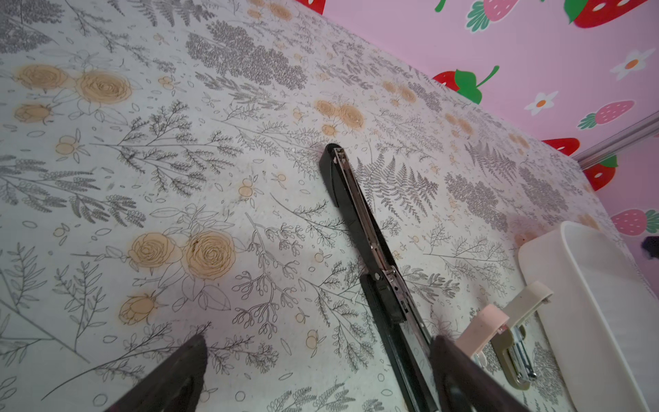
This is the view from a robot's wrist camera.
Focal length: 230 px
**Estimate the camera's range to the counter at (142, 178). (Unit: m) Reply in plain English.**
It's roughly 0.196 metres from the lens.

**Depth of the surface at (123, 59) from the viewer? (Unit: m) Reply in plain English.**
I'd say 0.238 metres.

**Compute the depth of the surface at (545, 163) in camera coordinates. (Unit: m) Reply in plain English.**
It's roughly 0.564 metres from the lens.

**Estimate the distance from the camera to the surface at (66, 267). (Unit: m) Reply in plain English.**
0.154 metres from the camera.

